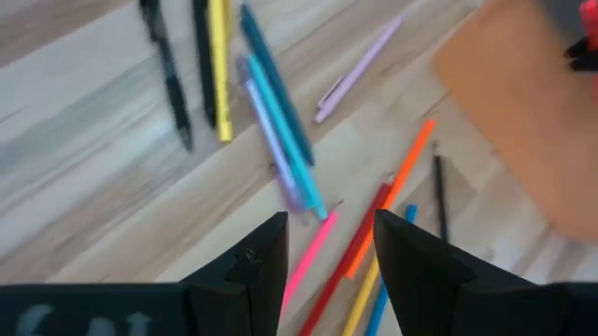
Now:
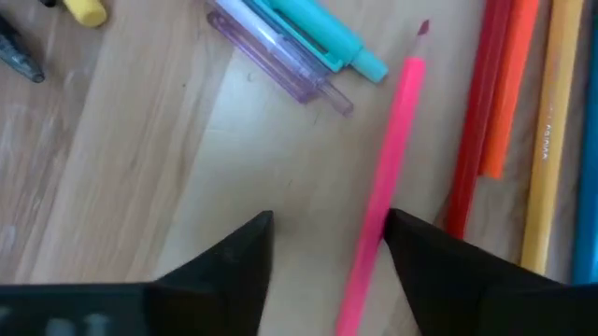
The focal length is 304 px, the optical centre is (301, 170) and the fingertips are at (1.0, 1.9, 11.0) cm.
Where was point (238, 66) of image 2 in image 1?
[267, 188]
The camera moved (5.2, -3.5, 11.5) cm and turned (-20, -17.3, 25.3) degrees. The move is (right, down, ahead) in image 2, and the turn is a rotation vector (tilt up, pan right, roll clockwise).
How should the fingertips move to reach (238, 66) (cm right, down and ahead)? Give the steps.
Match in image 1: (267, 188)
Lens distortion: small
With the camera's turn undone = (267, 188) rotated by (20, 17.3, -25.3) degrees = (345, 74)
Disparity in x = 345 − 238 = 107 px
Pixels from centre = 345 − 301 = 44 px
Depth = (focal length × move right − pixels from centre × move ahead) ÷ disparity = (304 × 5.2 − 44 × 11.5) ÷ 107 = (1580.8 − 506) ÷ 107 = 1074.8 ÷ 107 = 10.0 cm
Right of the camera = (x − centre x) × depth ÷ focal length = (238 − 301) × 10.0 ÷ 304 = -2.1 cm
Down from the camera = (y − centre y) × depth ÷ focal length = (66 − 170) × 10.0 ÷ 304 = -3.4 cm
Offset = (right, down, depth) − fingertips = (-2.1, -3.4, 10.0) − (1.0, 1.9, 11.0) = (-3.1, -5.3, -1.0) cm
Between the fingers? no
